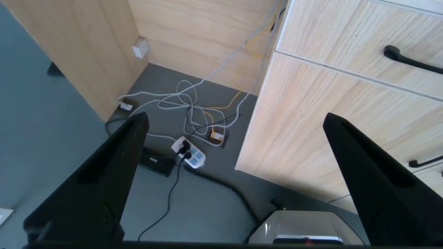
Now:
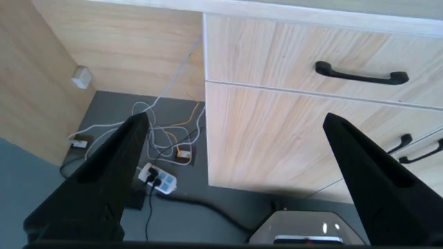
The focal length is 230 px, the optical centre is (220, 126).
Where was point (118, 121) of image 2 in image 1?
[162, 93]
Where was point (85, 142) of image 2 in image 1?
[130, 106]
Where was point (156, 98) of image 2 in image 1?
[201, 80]
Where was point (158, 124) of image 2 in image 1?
[199, 103]
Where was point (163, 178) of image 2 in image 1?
[194, 153]
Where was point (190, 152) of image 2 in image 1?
[222, 135]
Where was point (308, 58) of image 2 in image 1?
[379, 40]
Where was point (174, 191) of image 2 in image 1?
[201, 168]
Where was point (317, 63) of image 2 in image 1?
[387, 47]
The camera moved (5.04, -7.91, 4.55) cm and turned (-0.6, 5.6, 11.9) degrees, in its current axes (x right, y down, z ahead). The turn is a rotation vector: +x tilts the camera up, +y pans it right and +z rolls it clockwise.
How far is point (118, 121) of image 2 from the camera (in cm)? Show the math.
Match in image 1: (162, 93)
Lens distortion: small
With the camera's turn undone = (162, 93) rotated by (0.6, -5.6, -11.9) degrees = (131, 105)
Disparity in y = 105 − 121 = -16 px
Pixels from centre = 105 − 126 = -21 px
Depth = (focal length × move down − pixels from centre × move ahead) ÷ disparity = (230 × (-7.91) − (-21) × 4.55) ÷ (-16) = (-1819.3 − (-95.55)) ÷ (-16) = -1723.75 ÷ (-16) = 107.7 cm
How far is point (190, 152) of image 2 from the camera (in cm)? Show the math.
Match in image 1: (222, 135)
Lens distortion: small
With the camera's turn undone = (222, 135) rotated by (0.6, -5.6, -11.9) degrees = (201, 134)
Disparity in y = 134 − 152 = -18 px
Pixels from centre = 134 − 126 = 8 px
Depth = (focal length × move down − pixels from centre × move ahead) ÷ disparity = (230 × (-7.91) − 8 × 4.55) ÷ (-18) = (-1819.3 − 36.4) ÷ (-18) = -1855.7 ÷ (-18) = 103.1 cm
